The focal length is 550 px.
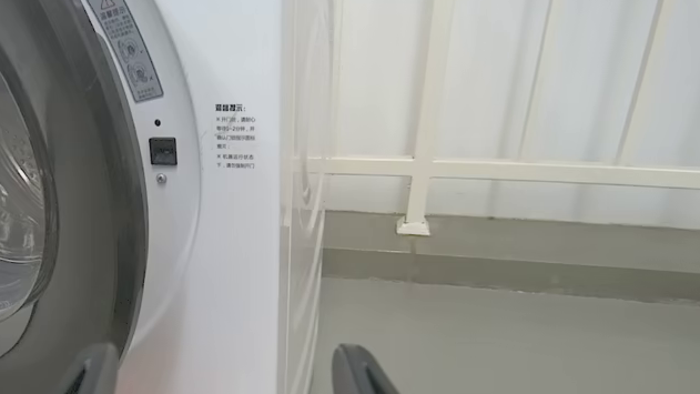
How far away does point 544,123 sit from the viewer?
1.44m

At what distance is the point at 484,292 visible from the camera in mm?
1293

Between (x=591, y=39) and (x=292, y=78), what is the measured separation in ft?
3.71

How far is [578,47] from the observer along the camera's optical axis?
54.93 inches

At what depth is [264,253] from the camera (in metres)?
0.43

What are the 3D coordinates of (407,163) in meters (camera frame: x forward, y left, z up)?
(1.375, -0.123, 0.072)

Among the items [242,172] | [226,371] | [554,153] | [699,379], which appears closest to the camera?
[242,172]

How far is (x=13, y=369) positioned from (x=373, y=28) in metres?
1.14

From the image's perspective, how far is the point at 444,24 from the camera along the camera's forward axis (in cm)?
126.6

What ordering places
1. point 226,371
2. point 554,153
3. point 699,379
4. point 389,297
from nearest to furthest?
1. point 226,371
2. point 699,379
3. point 389,297
4. point 554,153

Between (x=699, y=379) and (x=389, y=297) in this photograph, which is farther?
(x=389, y=297)

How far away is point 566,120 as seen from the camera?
1.44 m

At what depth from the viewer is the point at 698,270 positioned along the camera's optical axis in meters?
1.29

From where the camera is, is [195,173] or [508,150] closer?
[195,173]

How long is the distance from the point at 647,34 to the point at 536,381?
801 mm

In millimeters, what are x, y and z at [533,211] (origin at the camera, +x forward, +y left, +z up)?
(1534, -442, -46)

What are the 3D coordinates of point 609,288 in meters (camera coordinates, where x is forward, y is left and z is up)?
(1.291, -0.534, -0.199)

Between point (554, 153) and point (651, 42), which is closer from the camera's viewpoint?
point (651, 42)

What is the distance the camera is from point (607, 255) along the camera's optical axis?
1334mm

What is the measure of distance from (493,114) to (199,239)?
111.5 centimetres

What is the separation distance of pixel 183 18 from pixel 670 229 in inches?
56.40

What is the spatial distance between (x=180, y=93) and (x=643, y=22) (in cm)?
122.5

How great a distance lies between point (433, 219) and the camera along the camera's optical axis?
4.947ft
